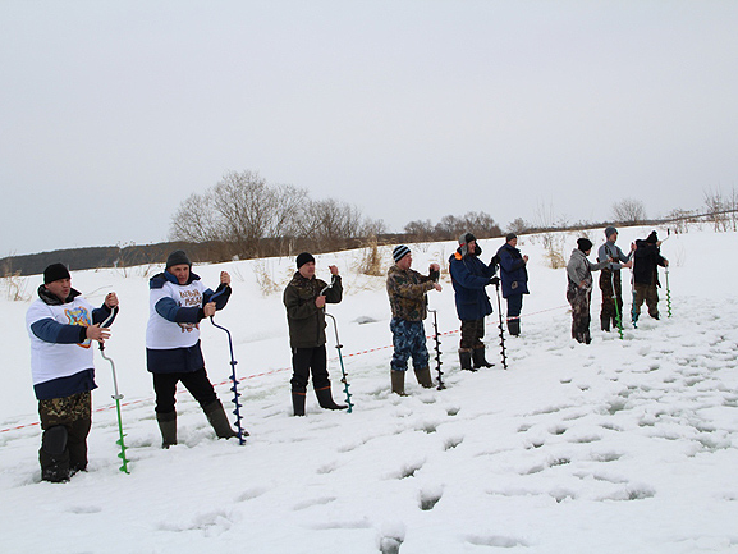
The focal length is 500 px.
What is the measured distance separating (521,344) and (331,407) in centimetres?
428

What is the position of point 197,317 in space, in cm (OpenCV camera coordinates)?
(-155, 37, 446)

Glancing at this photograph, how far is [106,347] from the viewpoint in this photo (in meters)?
10.7

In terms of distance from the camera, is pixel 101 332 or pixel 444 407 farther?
pixel 444 407

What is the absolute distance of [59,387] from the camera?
4.10 meters

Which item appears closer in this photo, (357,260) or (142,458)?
(142,458)

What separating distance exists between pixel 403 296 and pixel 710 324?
6.40 metres

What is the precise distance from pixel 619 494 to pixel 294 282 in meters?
3.70

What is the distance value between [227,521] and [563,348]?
626 centimetres

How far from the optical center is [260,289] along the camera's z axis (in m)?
15.1

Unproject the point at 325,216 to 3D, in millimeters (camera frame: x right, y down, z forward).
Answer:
(-3087, -4254, 35133)

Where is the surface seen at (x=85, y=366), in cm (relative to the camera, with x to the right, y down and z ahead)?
(-248, 78, 429)

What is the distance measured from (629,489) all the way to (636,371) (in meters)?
3.37

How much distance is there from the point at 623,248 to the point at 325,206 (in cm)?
2009

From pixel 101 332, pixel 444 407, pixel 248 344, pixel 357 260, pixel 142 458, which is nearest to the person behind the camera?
pixel 101 332

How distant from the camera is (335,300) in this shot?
5.81 meters

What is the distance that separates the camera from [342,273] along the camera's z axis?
16954 millimetres

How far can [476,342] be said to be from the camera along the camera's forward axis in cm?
731

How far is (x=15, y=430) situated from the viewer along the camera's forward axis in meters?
6.29

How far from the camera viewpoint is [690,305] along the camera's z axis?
38.0 feet

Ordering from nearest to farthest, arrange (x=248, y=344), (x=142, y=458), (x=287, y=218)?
(x=142, y=458), (x=248, y=344), (x=287, y=218)

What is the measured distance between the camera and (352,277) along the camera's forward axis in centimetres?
1671

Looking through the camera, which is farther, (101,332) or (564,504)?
(101,332)
